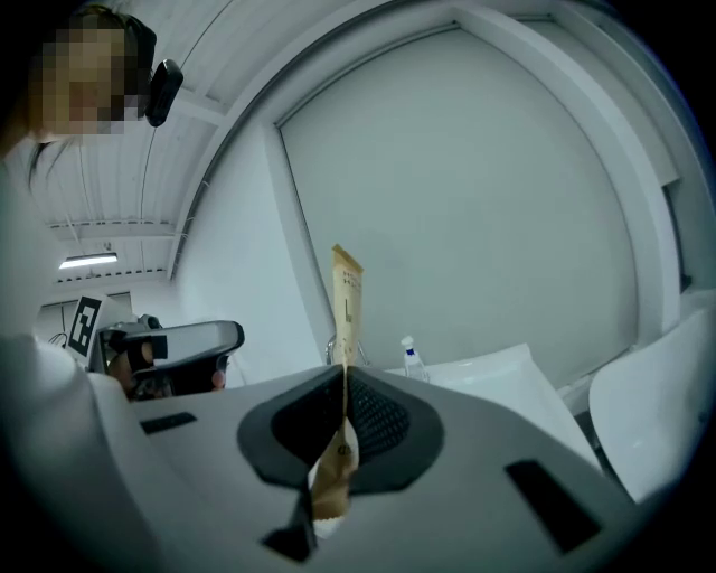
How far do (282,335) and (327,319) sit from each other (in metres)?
0.25

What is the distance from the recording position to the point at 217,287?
3.834 ft

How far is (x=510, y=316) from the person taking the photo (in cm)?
47.1

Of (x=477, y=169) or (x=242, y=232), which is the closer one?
(x=477, y=169)

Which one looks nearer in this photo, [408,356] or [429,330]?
[408,356]

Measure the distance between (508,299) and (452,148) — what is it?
1.976 ft

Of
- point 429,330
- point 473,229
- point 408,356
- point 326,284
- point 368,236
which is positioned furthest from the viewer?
point 326,284

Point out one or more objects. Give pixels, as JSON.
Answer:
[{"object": "sachet", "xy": [347, 297]}]

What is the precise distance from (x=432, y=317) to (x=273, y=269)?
748 mm

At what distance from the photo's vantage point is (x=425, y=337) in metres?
0.63

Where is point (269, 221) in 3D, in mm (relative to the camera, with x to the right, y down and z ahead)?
(-439, -320, 774)

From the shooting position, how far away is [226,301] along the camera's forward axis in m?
1.10

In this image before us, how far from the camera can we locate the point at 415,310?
63.7 cm

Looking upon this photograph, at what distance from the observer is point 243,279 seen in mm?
938

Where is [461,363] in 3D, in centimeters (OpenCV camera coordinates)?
(31.6, 23.7, 43.0)

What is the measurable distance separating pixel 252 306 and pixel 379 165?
100.8 cm

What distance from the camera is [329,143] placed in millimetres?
746

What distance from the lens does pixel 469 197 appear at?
1.644 ft
